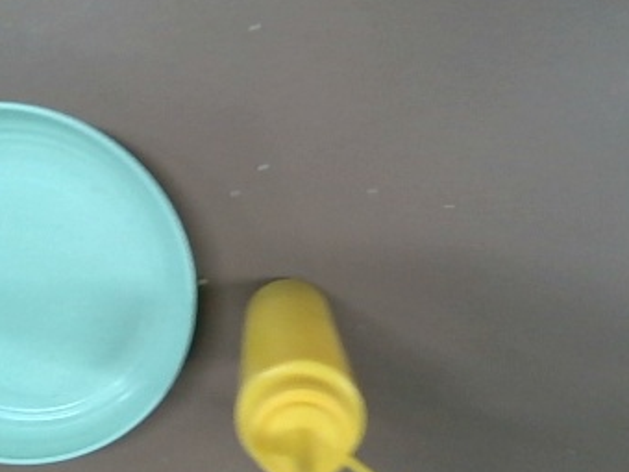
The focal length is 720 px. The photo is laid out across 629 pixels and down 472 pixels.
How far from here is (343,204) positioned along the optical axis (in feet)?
1.30

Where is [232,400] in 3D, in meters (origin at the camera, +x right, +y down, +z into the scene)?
(-0.048, 0.096, 0.413)

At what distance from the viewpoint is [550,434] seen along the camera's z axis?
1.413ft

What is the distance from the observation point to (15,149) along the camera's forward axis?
0.36 metres

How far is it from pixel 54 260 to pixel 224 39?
150 mm

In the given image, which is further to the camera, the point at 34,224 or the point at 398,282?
the point at 398,282

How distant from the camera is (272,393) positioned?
263mm

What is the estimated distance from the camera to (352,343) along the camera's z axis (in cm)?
41.1

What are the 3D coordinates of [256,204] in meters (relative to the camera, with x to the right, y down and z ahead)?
(-0.032, -0.017, 0.391)

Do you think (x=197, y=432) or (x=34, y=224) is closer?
(x=34, y=224)

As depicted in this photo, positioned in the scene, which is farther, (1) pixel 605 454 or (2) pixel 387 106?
(1) pixel 605 454

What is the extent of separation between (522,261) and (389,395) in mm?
106

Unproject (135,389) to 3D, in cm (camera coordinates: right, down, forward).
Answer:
(-9.9, 8.5, 38.7)

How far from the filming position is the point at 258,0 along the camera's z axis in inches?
14.59

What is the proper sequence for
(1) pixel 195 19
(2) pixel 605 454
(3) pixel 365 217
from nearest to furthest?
(1) pixel 195 19
(3) pixel 365 217
(2) pixel 605 454

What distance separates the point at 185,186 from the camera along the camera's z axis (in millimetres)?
386

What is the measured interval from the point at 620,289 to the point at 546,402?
7.6cm

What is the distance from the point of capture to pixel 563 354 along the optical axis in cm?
42.2

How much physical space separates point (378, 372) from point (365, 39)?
0.18m

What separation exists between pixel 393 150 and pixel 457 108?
0.04m

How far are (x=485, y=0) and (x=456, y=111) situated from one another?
0.188 feet

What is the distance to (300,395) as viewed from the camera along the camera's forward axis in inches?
10.28

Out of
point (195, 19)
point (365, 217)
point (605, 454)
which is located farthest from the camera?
point (605, 454)
